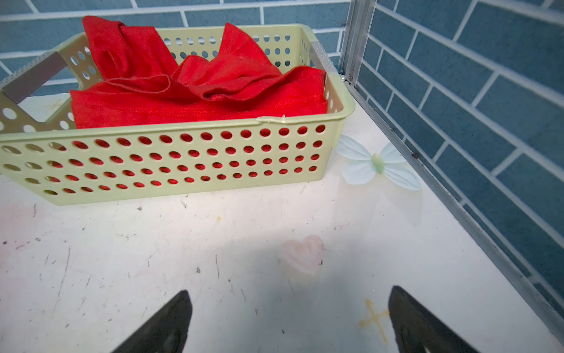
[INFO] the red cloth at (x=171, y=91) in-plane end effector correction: left: 4 inches / up: 3 inches
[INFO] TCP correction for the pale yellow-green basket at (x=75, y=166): left: 7 inches / up: 1 inch
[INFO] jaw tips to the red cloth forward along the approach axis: 5 inches
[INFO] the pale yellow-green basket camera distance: 6 inches
